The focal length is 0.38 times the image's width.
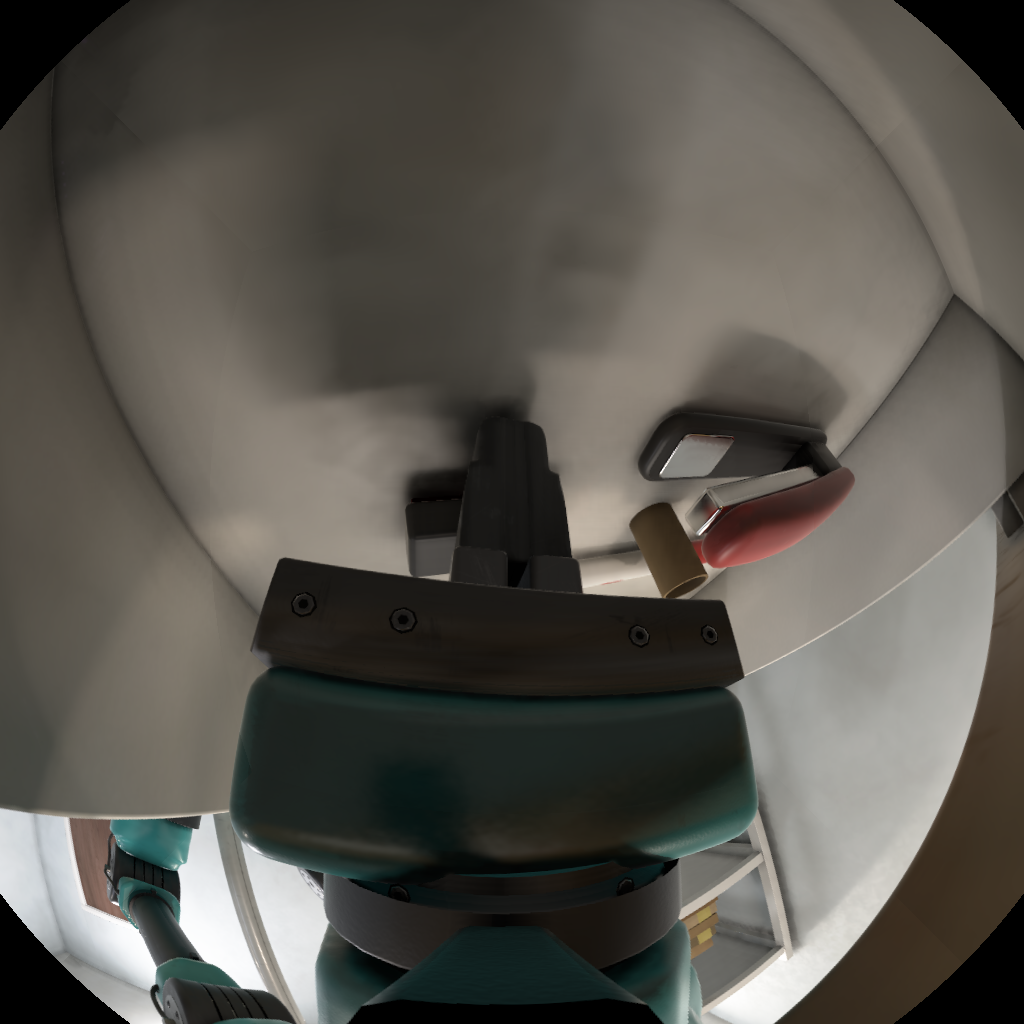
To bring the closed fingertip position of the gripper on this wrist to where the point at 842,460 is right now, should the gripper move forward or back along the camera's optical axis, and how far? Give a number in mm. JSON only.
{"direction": "forward", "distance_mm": 87}

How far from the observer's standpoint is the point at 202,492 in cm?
10.7

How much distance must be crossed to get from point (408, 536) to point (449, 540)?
0.049ft

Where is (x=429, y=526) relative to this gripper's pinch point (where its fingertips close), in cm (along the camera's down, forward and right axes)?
(2.2, 0.3, -2.6)

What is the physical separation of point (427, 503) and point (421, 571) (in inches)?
1.15

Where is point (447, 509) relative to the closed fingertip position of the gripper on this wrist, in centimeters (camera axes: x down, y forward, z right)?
(1.6, 0.9, -2.0)

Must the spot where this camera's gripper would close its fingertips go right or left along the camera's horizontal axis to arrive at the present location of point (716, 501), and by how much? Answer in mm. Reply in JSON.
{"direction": "right", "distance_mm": 77}

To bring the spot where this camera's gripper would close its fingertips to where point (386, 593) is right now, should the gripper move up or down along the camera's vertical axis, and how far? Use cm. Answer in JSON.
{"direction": "down", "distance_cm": 3.1}

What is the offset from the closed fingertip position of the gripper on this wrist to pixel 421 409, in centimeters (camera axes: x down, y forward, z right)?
(-1.4, -1.9, -2.4)

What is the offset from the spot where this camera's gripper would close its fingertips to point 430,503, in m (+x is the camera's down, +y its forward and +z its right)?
(0.014, 0.010, -0.027)

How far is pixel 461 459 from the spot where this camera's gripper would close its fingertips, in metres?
0.015

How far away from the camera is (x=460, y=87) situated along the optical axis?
0.139 ft

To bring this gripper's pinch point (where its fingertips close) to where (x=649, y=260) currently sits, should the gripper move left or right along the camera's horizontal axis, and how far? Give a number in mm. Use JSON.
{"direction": "right", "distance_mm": 41}

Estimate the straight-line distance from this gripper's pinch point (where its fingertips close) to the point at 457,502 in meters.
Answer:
0.025

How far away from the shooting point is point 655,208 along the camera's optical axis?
0.239ft

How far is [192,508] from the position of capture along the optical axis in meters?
0.111

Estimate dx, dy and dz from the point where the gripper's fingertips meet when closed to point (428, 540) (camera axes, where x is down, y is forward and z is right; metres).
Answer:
(0.027, 0.003, -0.026)

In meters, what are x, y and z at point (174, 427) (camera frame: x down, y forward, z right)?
(-0.026, 0.084, -0.103)

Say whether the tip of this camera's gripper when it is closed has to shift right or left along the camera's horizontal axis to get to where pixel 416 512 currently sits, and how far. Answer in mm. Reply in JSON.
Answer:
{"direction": "left", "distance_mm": 31}
